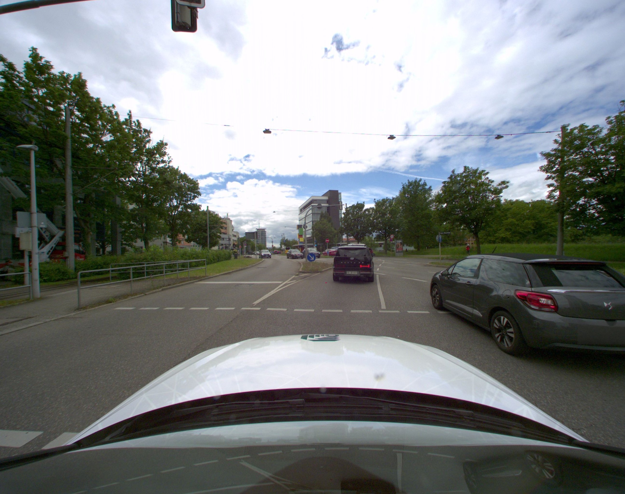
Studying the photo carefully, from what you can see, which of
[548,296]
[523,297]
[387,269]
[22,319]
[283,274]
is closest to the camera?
[548,296]

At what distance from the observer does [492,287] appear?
3.80 m

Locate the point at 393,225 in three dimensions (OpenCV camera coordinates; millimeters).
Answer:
(12479, -3295, 38222)

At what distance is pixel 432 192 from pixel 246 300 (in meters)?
43.4

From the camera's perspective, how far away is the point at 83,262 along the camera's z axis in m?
15.9

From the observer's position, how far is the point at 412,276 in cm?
1429

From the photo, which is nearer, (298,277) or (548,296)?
(548,296)

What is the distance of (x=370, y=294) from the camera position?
317 inches

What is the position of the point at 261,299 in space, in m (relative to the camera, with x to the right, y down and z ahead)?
(-1.73, 1.67, 7.31)

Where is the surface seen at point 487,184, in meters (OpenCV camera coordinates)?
(17.16, -6.01, 23.46)

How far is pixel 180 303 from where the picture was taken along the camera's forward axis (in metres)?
7.11

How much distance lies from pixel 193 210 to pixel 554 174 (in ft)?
126

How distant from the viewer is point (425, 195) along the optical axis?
138 feet

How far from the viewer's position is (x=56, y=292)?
10160mm

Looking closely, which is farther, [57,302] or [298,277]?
[298,277]

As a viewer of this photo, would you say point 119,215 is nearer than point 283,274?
No

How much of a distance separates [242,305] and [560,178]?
22.3 m

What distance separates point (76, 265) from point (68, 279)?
1645mm

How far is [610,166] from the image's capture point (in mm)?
17114

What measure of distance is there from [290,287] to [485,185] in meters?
24.0

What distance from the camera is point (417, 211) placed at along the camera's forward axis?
4040 centimetres

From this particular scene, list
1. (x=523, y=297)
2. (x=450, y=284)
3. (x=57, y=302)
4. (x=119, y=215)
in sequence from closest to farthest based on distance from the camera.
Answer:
(x=523, y=297) → (x=450, y=284) → (x=57, y=302) → (x=119, y=215)

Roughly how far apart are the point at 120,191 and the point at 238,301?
56.8 feet
